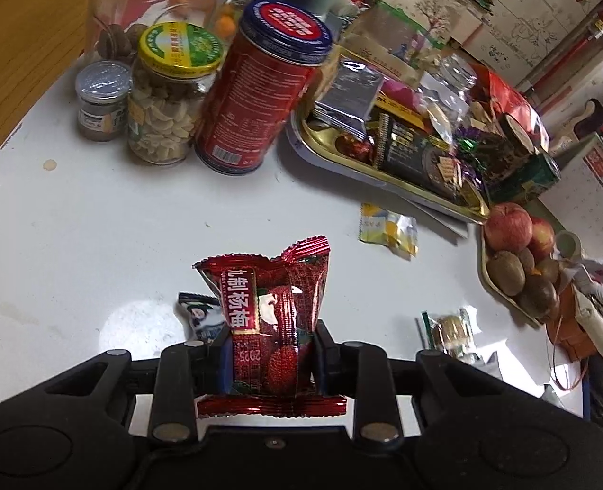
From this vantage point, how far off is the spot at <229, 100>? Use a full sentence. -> The scene depth at the spot at <229, 100> is 26.3 cm.
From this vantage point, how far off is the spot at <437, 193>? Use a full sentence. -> The scene depth at the spot at <437, 193> is 38.8 cm.
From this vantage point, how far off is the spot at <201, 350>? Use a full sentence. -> The scene depth at the spot at <201, 350> is 10.4 cm.
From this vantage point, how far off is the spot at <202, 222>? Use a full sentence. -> The scene depth at the spot at <202, 222> is 30.0 cm.
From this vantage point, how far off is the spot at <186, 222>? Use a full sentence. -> The scene depth at the spot at <186, 222> is 29.4 cm.
